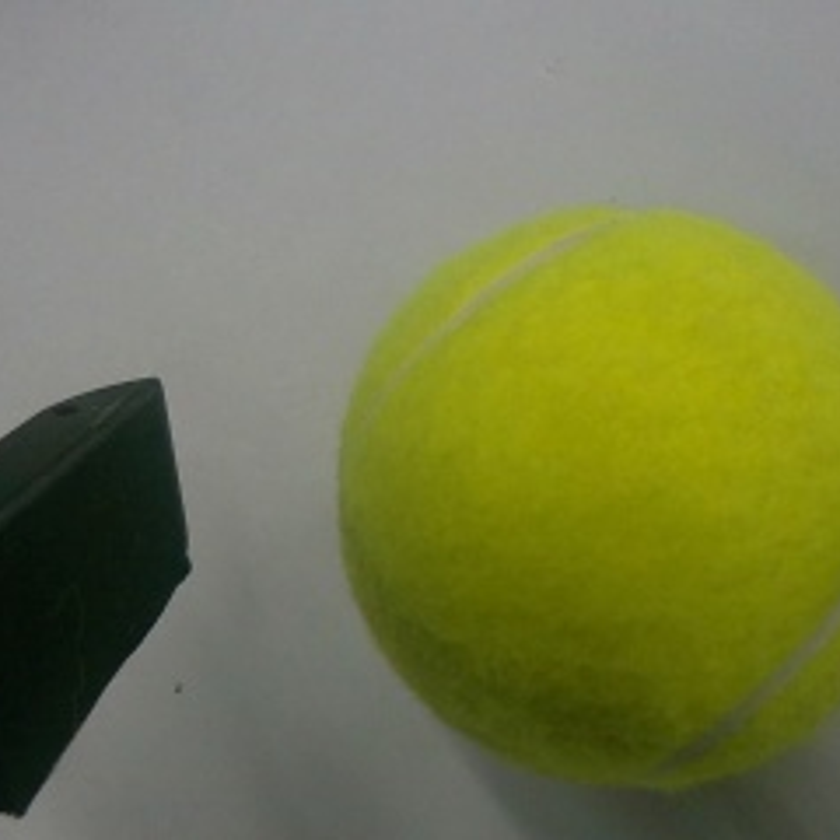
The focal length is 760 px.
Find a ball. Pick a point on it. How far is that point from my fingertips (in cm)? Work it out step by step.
Where the fingertips would meet: pixel (551, 478), depth ≈ 11.2 cm
Ball: pixel (628, 502), depth ≈ 6.2 cm
Ahead = object depth - fingertip depth = 6.2 - 11.2 = -5.0 cm
Right of the fingertips ≈ 0.2 cm
Down from the fingertips ≈ -0.2 cm
Total distance = √(ahead² + right² + down²) = √((-5.0)² + 0.2² + (-0.2)²) = 5.0 cm
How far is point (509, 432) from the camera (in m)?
0.066
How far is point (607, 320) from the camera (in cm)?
6.7
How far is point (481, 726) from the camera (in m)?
0.075
